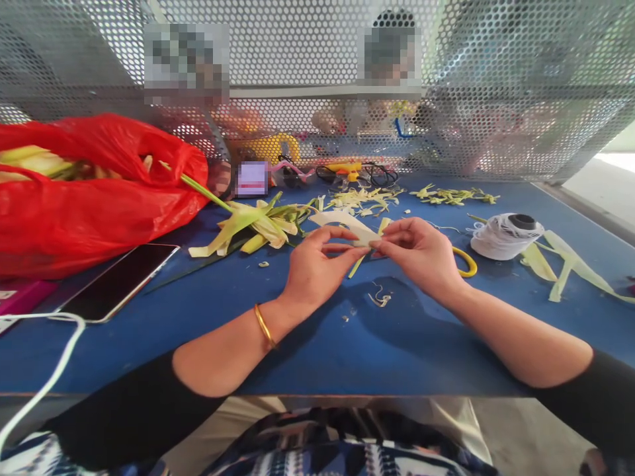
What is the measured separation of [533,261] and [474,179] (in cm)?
38.1

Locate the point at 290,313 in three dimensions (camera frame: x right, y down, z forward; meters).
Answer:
(-0.024, 0.097, 0.209)

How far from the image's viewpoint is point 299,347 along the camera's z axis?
0.259 meters

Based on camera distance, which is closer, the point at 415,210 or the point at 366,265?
the point at 366,265

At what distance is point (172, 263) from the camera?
15.21 inches

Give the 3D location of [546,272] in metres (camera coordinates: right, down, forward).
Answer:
(0.355, 0.071, 0.284)

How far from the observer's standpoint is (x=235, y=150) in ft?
1.930

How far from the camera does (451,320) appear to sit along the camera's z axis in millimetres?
257

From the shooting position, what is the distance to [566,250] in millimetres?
320

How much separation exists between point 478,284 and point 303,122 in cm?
108.4

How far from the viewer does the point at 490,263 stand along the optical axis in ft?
1.055

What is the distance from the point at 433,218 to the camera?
430 millimetres

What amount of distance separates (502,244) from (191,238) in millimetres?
545

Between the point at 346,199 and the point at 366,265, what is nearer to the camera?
the point at 366,265

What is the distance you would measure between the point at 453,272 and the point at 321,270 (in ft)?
0.454

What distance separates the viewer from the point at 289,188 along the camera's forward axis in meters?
0.559

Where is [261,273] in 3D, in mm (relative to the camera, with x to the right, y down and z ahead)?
(-88, 77, 353)

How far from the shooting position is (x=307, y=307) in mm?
213

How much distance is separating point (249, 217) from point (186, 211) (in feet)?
0.318

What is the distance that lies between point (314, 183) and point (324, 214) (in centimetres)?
37.6
